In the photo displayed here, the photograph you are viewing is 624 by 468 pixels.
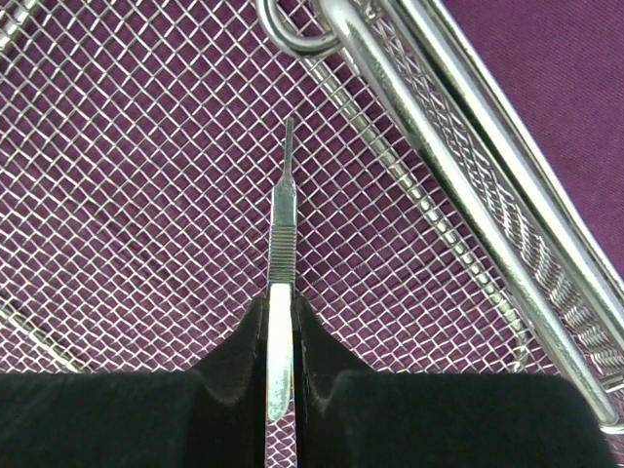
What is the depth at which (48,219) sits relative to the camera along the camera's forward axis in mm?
144

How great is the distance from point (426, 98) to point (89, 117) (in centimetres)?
11.0

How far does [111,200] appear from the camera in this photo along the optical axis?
0.460ft

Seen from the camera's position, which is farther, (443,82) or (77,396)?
(443,82)

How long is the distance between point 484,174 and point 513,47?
0.253 feet

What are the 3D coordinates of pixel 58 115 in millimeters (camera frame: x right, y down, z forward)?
(-81, -38, 130)

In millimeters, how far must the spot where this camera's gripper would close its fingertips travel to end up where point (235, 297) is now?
21

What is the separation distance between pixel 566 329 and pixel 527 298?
0.045ft

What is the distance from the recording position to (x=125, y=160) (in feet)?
0.443

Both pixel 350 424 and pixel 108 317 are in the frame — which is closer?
pixel 350 424

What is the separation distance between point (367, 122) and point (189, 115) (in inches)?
2.16

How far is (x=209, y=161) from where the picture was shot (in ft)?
0.448

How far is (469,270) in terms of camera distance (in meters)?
0.151

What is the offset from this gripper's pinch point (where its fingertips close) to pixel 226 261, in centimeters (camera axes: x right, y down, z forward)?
(-2.0, -1.8, 0.3)

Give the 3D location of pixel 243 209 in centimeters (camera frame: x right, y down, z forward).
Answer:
(-2.4, -0.8, 14.3)

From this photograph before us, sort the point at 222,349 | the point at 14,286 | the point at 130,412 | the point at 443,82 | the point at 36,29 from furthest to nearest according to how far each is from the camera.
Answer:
the point at 14,286 → the point at 36,29 → the point at 222,349 → the point at 443,82 → the point at 130,412

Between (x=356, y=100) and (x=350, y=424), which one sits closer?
(x=350, y=424)

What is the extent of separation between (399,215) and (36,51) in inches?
4.88

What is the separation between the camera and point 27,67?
12.4 centimetres

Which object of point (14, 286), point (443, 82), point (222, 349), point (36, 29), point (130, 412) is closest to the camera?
point (130, 412)

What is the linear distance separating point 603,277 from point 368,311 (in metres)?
0.089

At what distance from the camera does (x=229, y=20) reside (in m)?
0.120

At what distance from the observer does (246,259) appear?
151mm

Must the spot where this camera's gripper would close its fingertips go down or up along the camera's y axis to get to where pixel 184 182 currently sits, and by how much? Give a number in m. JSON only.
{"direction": "up", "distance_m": 0.045}

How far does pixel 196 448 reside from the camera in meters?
0.039

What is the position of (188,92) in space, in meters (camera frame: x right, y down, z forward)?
(-0.038, -0.043, 0.127)

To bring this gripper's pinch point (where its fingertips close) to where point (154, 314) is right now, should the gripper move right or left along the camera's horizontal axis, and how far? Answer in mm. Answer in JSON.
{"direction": "left", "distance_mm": 50}
